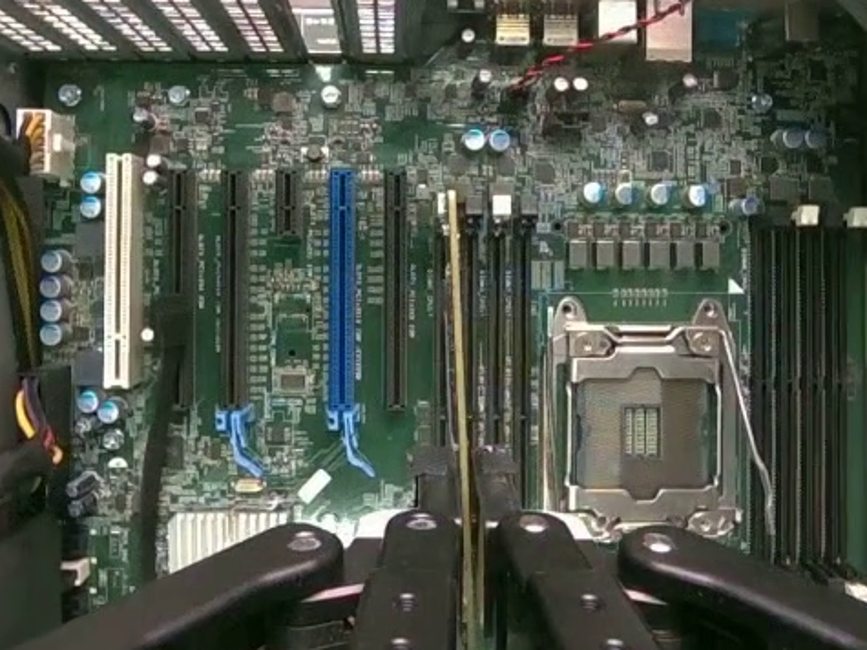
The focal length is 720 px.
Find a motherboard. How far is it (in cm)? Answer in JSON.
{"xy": [289, 347], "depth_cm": 27.9}
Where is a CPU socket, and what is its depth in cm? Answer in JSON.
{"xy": [639, 419], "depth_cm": 28.0}
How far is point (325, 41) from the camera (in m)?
0.26
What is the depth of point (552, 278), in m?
0.28
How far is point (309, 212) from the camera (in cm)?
28.1
